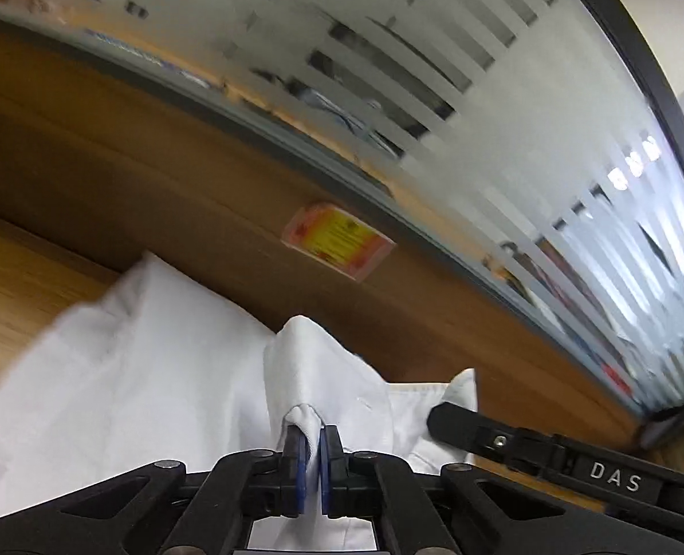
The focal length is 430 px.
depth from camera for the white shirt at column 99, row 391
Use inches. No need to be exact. About 7in from the camera.
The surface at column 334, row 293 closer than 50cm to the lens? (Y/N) Y
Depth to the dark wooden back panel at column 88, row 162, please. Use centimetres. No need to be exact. The camera is 20cm from the dark wooden back panel at column 88, row 162.
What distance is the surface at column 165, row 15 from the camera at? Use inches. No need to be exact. It's about 7in away.
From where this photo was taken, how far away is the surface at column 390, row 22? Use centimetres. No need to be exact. The depth is 18cm.
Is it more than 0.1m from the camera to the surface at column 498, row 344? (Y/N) Y
